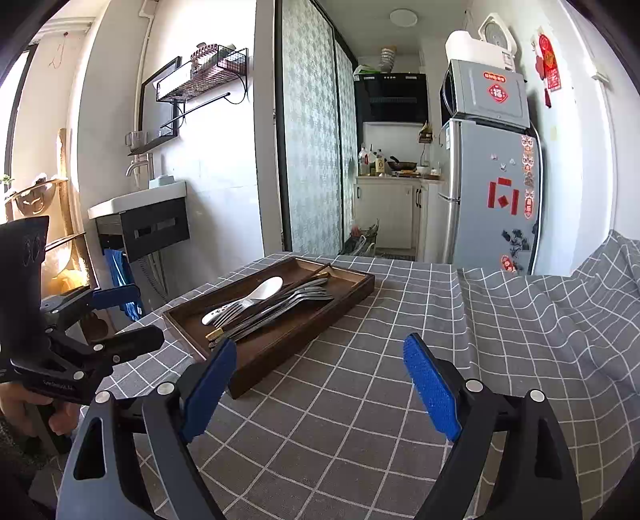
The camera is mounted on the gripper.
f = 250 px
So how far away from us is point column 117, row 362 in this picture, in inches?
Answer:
roughly 4.0 inches
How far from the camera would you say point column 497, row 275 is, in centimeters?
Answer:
roughly 36.5 centimeters
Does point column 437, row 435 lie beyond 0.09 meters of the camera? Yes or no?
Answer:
yes
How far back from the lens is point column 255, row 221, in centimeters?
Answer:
roughly 81.3 centimeters
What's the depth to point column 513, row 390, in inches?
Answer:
roughly 6.4 inches
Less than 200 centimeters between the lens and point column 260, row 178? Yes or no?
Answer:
yes
